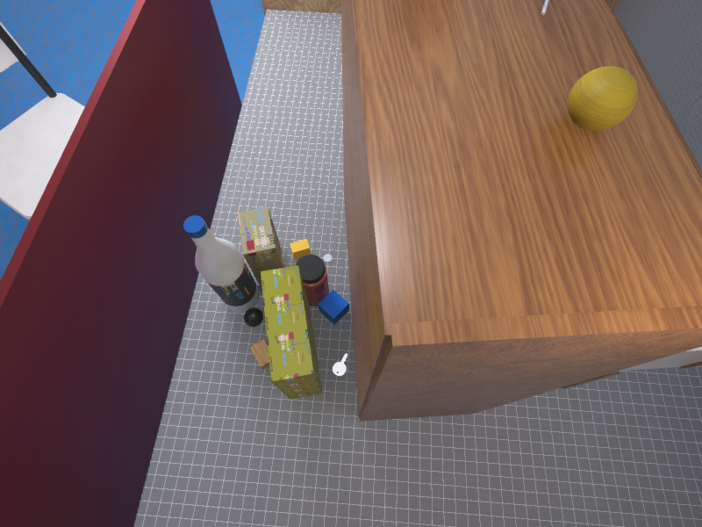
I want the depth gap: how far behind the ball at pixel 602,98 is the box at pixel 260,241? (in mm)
498
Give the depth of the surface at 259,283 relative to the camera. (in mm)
861
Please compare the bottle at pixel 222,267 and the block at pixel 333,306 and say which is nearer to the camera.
bottle
